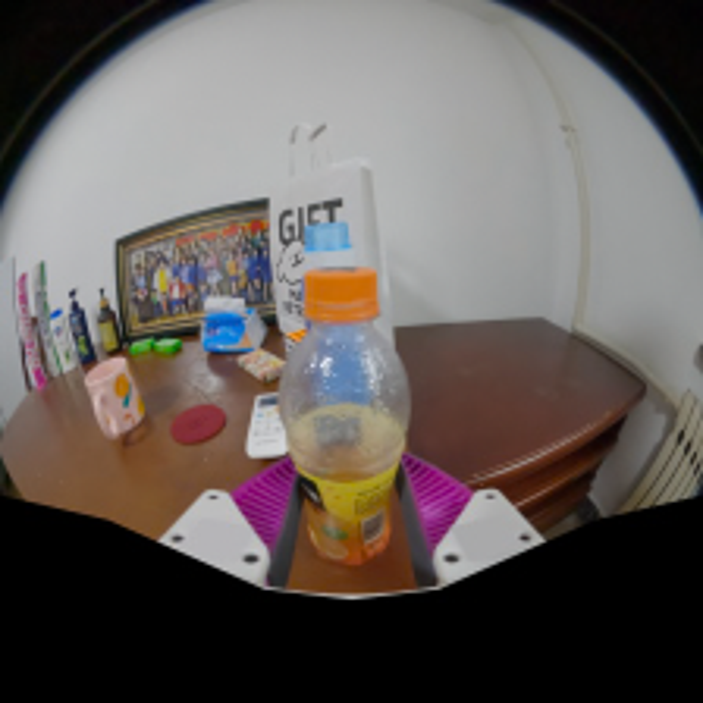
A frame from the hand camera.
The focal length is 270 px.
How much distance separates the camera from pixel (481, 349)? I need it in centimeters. 64.5
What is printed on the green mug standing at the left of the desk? The mug on the left is pink, not green, and it has a colourful design on it.
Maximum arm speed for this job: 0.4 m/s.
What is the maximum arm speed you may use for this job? 0.4 m/s
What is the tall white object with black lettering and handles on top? A gift bag
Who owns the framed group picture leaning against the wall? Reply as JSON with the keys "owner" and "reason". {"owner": null, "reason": "The photo can't show who owns the picture."}
